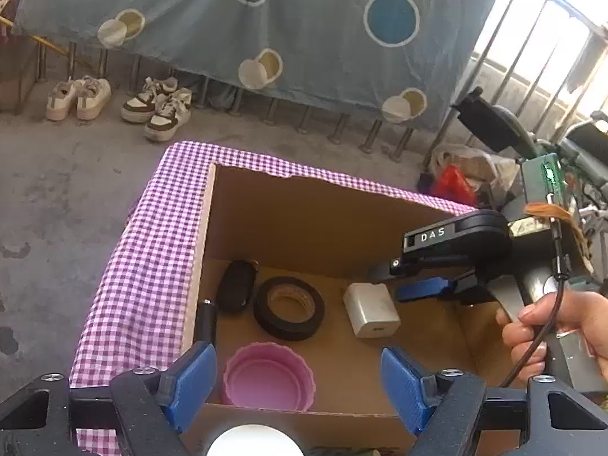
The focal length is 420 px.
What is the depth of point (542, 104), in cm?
153.7
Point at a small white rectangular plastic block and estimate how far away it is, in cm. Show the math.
Pixel: (371, 311)
Opposite edges: (361, 282), (381, 338)
Size in the image = sqrt((381 - 361)^2 + (338 - 282)^2) = 59 px
Real size ≈ 5.6 cm
Distance from the camera = focal length * real size / size in the image = 420 * 5.6 / 59 = 39.9 cm
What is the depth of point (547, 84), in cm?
147.3
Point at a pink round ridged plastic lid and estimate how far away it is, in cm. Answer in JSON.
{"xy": [269, 374], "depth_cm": 31.8}
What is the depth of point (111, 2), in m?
1.182
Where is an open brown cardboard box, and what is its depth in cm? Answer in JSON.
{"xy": [326, 215], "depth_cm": 37.6}
